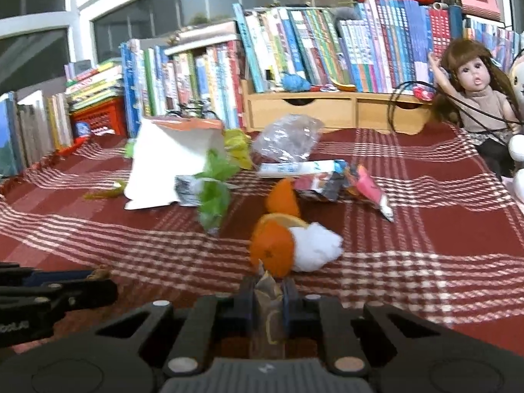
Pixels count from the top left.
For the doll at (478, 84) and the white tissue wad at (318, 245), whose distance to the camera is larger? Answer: the doll
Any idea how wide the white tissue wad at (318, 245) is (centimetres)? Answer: around 3.4 centimetres
